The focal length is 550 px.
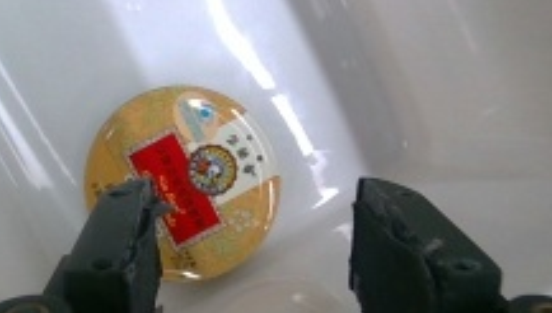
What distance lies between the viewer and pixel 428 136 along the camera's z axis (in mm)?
234

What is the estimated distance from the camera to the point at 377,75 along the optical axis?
23.2 centimetres

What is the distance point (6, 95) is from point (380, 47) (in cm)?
14.8

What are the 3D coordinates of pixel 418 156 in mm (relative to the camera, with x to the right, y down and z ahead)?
(57, 0, 234)

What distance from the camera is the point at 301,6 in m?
0.225

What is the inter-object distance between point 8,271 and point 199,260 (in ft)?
0.251

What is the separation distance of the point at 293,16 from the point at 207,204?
0.083 metres

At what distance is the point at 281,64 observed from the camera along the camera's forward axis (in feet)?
0.737

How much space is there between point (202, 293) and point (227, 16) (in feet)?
0.362

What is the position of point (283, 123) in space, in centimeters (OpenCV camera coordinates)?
(0.2, -1.3, 22.5)

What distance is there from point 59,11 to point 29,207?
3.01 inches

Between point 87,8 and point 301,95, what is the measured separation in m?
0.090

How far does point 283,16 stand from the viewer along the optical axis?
224mm

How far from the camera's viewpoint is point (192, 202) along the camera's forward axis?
0.200 metres

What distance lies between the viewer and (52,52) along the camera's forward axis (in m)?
0.207

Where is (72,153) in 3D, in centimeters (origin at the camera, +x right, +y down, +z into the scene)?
(-7.9, -0.1, 20.9)

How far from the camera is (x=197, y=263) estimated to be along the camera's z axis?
0.200 meters

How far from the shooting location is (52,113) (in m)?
0.207
